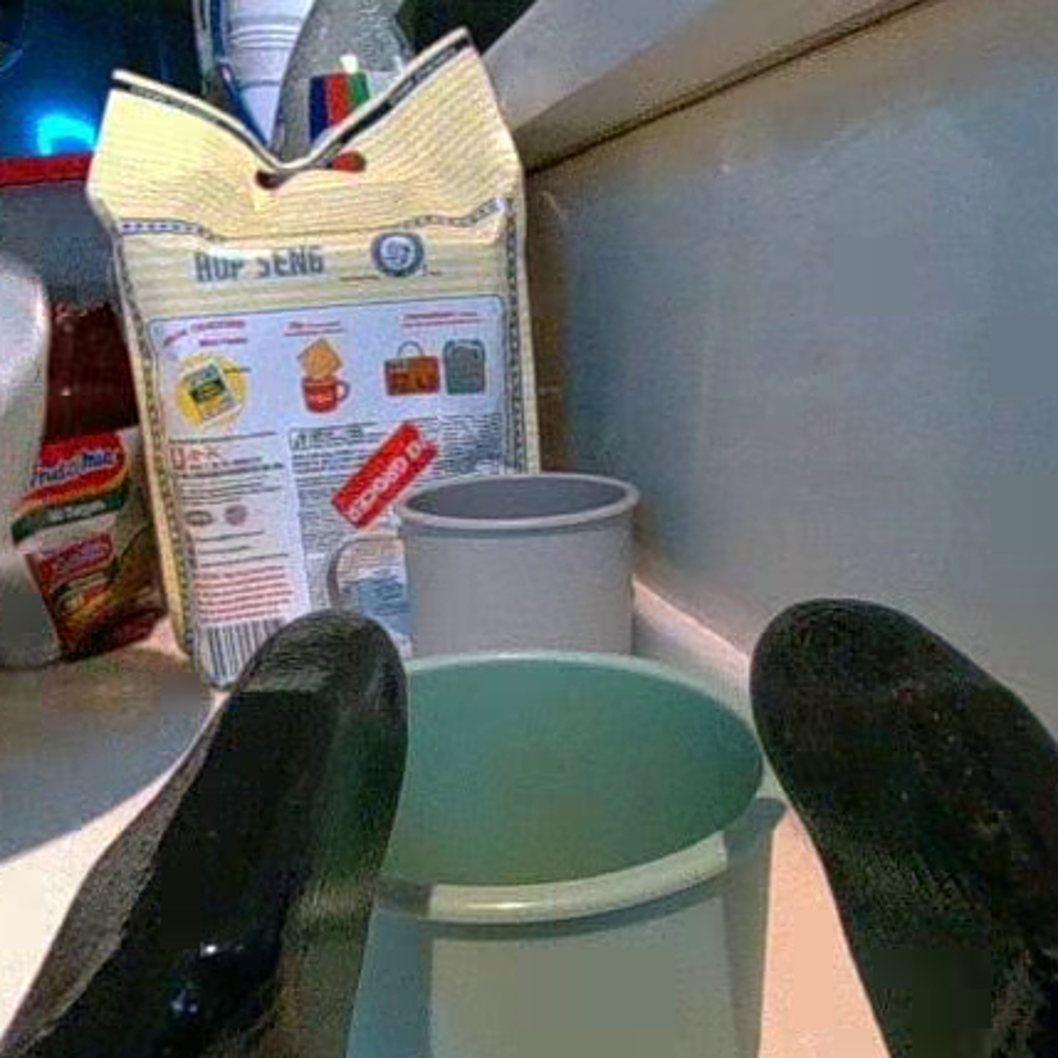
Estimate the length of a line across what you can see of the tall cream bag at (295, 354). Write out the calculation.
True size ≈ 14.9 cm
Endpoints: (136, 386), (527, 309)
Size in the image = √((527 − 136)² + (386 − 309)²) = 399 px
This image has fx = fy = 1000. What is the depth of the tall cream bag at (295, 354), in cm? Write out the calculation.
Distance = focal length × true size / size in the image = 1000 × 14.9 / 399 = 37.3 cm
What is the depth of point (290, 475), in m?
0.379
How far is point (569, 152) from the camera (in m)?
0.401
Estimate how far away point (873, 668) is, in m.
0.086
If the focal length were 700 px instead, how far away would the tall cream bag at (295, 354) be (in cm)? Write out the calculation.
Distance = focal length × true size / size in the image = 700 × 14.9 / 399 = 26.1 cm
